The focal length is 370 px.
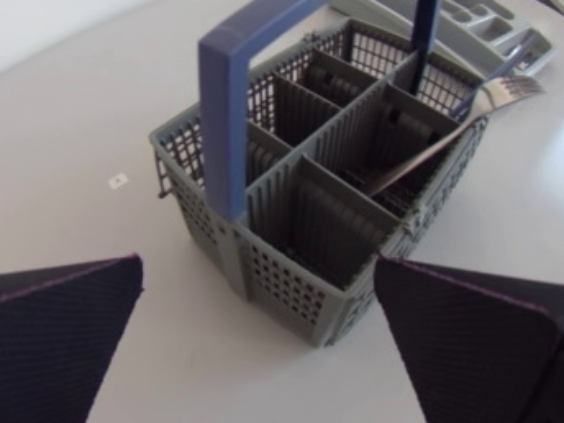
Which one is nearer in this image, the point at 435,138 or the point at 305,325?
the point at 305,325

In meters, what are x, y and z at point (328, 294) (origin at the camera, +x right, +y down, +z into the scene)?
(0.021, 0.037, 0.163)

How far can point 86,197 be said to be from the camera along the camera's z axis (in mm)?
330

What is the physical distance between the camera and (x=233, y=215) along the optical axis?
6.89 inches

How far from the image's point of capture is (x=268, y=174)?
7.76 inches

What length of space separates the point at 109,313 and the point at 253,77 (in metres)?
0.207

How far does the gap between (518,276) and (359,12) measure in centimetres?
43.2

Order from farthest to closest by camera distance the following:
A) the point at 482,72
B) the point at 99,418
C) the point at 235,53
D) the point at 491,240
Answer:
the point at 482,72 → the point at 491,240 → the point at 99,418 → the point at 235,53

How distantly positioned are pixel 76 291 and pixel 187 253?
0.778 feet

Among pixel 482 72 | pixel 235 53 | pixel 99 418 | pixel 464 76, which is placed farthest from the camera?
pixel 482 72

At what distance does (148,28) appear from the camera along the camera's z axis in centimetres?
52.0

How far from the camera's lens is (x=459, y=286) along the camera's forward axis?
6.6 centimetres

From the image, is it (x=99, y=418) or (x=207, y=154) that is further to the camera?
(x=99, y=418)

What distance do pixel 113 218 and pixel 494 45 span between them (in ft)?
1.771

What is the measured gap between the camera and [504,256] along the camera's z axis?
0.981 feet

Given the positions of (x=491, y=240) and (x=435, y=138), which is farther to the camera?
(x=491, y=240)

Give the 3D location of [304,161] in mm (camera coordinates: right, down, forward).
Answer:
(13, -29, 214)

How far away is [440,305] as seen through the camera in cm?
7.3

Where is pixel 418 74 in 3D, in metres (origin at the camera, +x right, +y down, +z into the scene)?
(0.119, -0.113, 0.287)

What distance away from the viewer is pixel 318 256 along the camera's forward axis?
26.0 centimetres

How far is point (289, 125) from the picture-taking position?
283 mm

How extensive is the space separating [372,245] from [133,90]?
14.31 inches

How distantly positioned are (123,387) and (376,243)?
0.668ft
